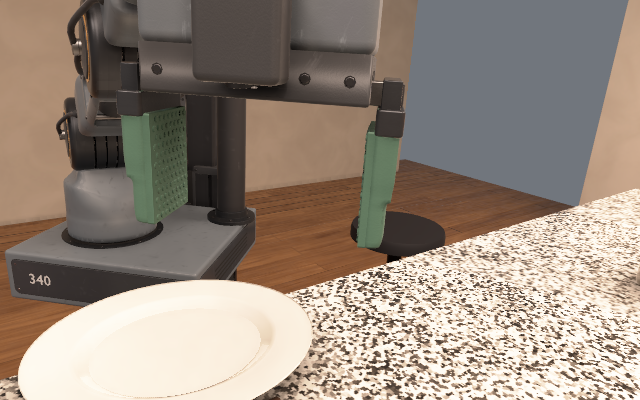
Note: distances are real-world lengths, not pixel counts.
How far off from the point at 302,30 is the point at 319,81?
0.78 inches

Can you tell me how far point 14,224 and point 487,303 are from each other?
3393 millimetres

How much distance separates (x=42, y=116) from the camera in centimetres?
301.4

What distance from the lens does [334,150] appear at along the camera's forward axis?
15.121 feet

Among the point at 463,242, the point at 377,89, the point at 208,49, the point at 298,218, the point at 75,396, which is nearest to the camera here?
the point at 208,49

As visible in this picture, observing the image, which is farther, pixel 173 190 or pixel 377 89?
pixel 173 190

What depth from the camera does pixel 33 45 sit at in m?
2.879

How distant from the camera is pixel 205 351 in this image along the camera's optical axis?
1.416 feet

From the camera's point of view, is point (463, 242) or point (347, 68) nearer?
point (347, 68)

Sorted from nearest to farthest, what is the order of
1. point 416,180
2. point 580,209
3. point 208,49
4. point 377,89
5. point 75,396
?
1. point 208,49
2. point 377,89
3. point 75,396
4. point 580,209
5. point 416,180

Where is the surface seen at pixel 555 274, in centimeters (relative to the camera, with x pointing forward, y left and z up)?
(67.3, -34.9, -11.0)

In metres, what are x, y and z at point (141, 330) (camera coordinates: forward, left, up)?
(0.471, 0.185, -0.135)

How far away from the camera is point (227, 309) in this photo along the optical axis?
20.19 inches

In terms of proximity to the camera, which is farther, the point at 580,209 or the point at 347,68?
the point at 580,209

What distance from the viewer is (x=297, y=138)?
4.295 meters

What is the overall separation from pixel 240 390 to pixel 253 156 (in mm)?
3783

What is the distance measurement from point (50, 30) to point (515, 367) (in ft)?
11.030

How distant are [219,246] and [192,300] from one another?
0.219 m

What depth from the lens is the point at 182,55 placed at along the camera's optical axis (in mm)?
181

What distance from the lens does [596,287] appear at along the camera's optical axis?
640 mm

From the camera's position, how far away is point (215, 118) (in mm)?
885

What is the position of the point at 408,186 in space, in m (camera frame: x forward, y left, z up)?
(4.655, -0.907, 0.138)

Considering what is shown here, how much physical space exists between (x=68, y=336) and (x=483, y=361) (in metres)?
0.411
